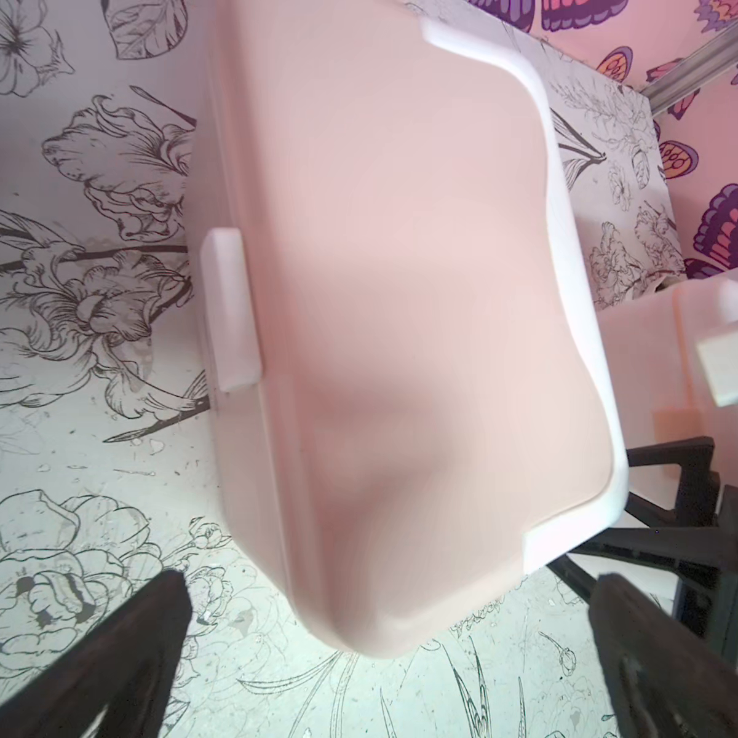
- the pink case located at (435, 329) sideways correction: Right 1.3 centimeters.
- the pink case depth estimate: 13.4 centimeters.
